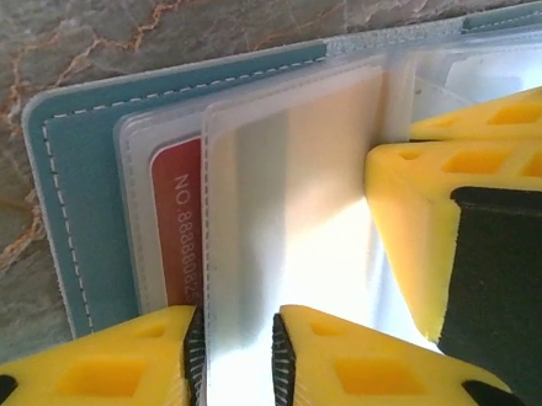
Which way should the red card located at (175,220) be pushed to move it toward the middle of the photo, right or left? Answer in JSON.
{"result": "right"}
Would the card holder located at (76,183) be on the left or right hand side of a person facing the camera head-on? Answer in JSON.
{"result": "right"}
